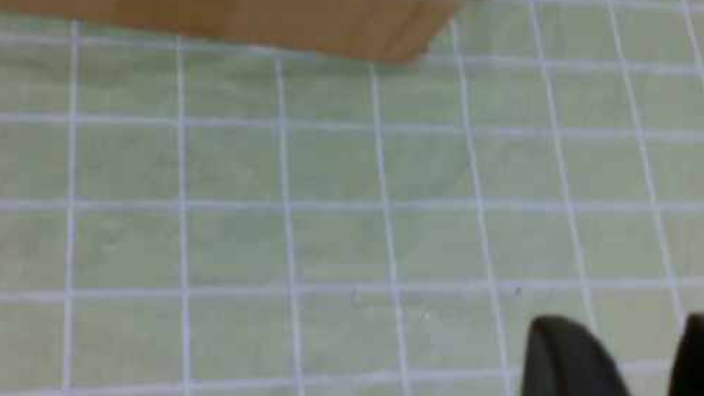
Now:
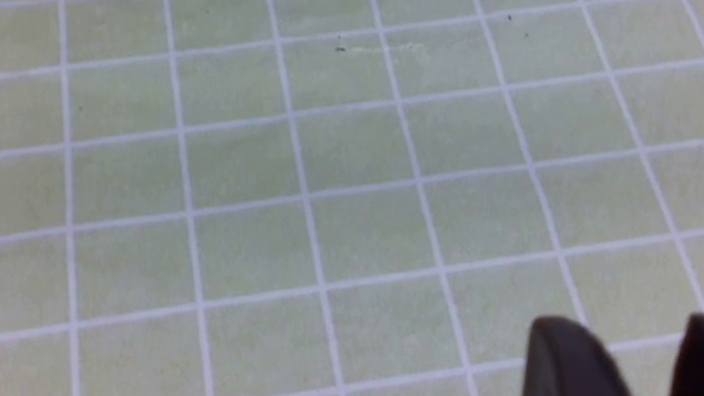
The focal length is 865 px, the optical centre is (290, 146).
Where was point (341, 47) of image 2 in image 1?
[356, 305]
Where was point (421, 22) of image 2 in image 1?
[435, 284]
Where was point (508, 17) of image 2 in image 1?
[515, 290]
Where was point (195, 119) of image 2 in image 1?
[202, 375]
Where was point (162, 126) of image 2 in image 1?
[167, 381]
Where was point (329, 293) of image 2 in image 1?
out of view
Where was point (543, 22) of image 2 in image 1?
[548, 300]
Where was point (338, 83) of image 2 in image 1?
[349, 348]
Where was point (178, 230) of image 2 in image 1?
out of view
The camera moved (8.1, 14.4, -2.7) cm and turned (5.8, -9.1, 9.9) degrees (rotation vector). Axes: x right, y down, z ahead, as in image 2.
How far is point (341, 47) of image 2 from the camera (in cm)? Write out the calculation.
Match in image 1: (356, 305)
Lens distortion: small
Without the rotation = (356, 305) rotated by (-5.8, 9.1, -9.9) degrees = (536, 376)
Disparity in y = 376 - 47 = 329 px
Pixels from centre = 376 - 146 = 230 px
Depth = (focal length · move down - pixels from centre · move ahead) / disparity = (865 · 14.4 - 230 · (-2.7)) / 329 = (12456 - (-621)) / 329 = 13077 / 329 = 39.7 cm
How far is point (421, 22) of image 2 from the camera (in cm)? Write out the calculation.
Match in image 1: (435, 284)
Lens distortion: small
Without the rotation = (435, 284) rotated by (-5.8, 9.1, -9.9) degrees = (617, 342)
Disparity in y = 342 - 22 = 320 px
Pixels from centre = 342 - 146 = 196 px
Depth = (focal length · move down - pixels from centre · move ahead) / disparity = (865 · 14.4 - 196 · (-2.7)) / 320 = (12456 - (-529.2)) / 320 = 12985.2 / 320 = 40.6 cm
